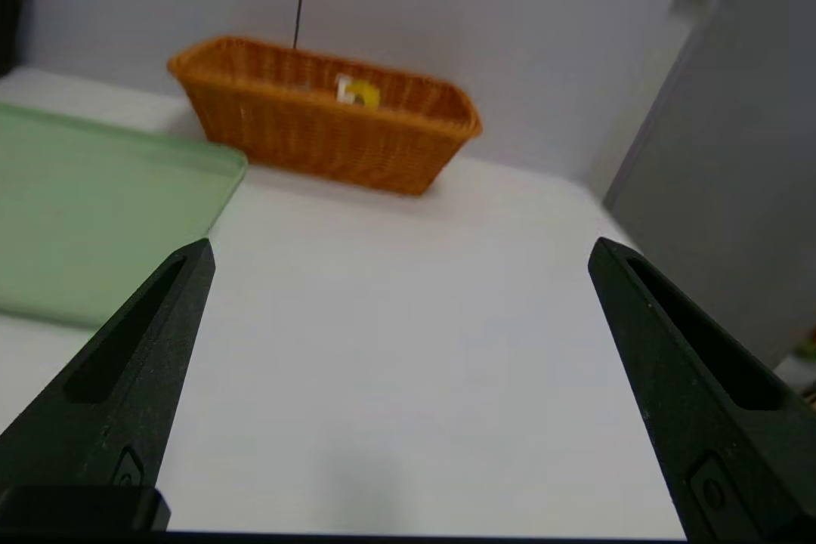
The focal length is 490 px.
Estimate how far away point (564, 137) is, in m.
0.615
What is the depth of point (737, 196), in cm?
79.2
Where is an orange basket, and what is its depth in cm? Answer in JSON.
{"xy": [271, 131], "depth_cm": 45.3}
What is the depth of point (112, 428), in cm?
6.9
